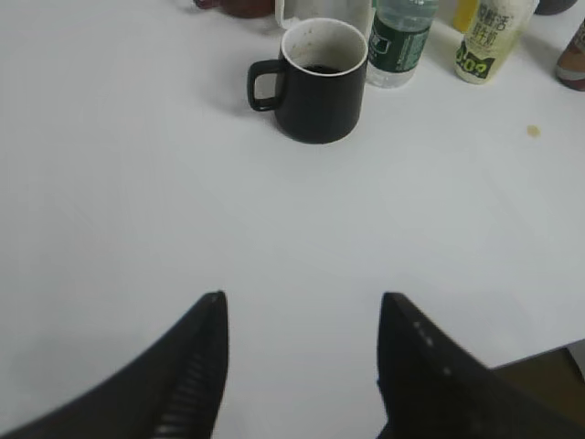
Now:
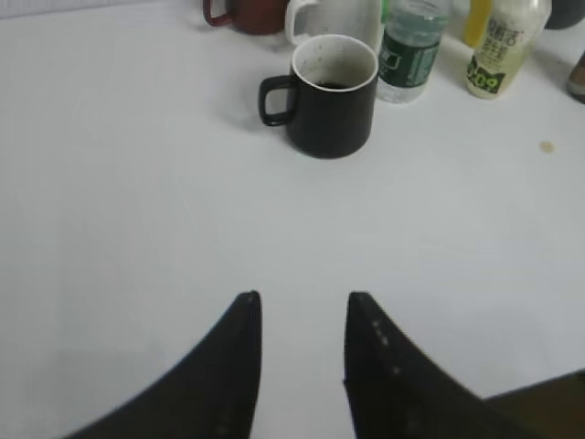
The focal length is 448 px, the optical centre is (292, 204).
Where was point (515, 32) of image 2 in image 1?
[505, 17]
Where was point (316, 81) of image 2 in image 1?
[306, 66]
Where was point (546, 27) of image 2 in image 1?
[535, 13]
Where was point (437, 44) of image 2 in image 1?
[427, 29]
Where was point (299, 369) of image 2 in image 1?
[288, 352]
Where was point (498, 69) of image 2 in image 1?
[487, 55]
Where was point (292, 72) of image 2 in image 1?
[281, 56]
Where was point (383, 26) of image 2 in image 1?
[374, 10]
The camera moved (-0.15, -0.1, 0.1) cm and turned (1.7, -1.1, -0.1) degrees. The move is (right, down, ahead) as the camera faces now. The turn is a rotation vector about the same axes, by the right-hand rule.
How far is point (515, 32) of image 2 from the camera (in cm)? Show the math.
Match in image 1: (505, 17)
Lens distortion: small
Corrected for the turn = (505, 17) rotated by (-1.7, 1.1, 0.1) degrees = (513, 31)
Disparity in x = 513 - 515 = -2 px, too small to triangulate
Estimated depth ≈ 44.7 cm
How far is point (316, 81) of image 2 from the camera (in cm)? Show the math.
Match in image 1: (306, 66)
Lens distortion: small
Corrected for the turn = (306, 66) rotated by (-1.7, 1.1, 0.1) degrees = (315, 80)
Disparity in x = 315 - 316 = -1 px, too small to triangulate
Estimated depth ≈ 47.4 cm
